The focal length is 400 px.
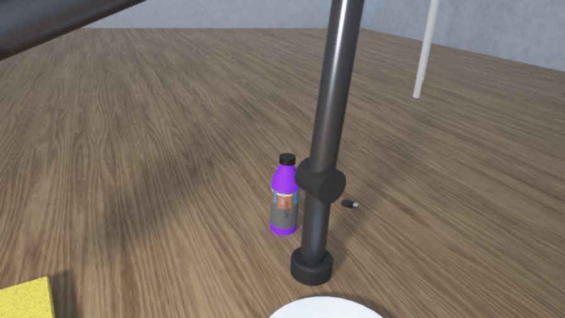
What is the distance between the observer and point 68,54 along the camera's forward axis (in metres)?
2.24

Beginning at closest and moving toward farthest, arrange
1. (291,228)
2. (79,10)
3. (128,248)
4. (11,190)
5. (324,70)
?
(79,10) → (324,70) → (128,248) → (291,228) → (11,190)

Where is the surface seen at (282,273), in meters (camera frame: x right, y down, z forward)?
(0.001, 0.191, 0.660)

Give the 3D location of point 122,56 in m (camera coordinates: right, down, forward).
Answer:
(-0.918, -0.586, 2.263)

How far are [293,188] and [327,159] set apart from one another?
0.18 m

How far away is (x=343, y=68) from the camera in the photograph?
0.51 meters

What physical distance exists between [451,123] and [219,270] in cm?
110.4

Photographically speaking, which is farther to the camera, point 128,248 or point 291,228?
point 291,228

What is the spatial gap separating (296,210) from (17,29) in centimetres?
53.4

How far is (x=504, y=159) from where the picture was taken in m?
1.15

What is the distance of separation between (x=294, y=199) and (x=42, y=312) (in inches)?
16.45

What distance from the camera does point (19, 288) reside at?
1.836ft

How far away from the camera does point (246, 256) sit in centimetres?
69.6

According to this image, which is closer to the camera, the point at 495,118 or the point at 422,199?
the point at 422,199

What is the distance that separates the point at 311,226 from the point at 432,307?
0.22 m

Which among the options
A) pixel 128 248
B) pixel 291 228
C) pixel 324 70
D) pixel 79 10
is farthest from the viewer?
pixel 291 228

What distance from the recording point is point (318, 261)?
0.63m

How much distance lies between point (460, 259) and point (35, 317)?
0.68 meters

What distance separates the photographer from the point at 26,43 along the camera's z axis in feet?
1.06

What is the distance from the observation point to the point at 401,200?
0.90 metres

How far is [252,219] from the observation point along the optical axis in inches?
31.66

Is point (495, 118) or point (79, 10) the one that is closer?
point (79, 10)

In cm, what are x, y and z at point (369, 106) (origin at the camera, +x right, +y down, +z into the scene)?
(34.7, -21.1, 158.5)
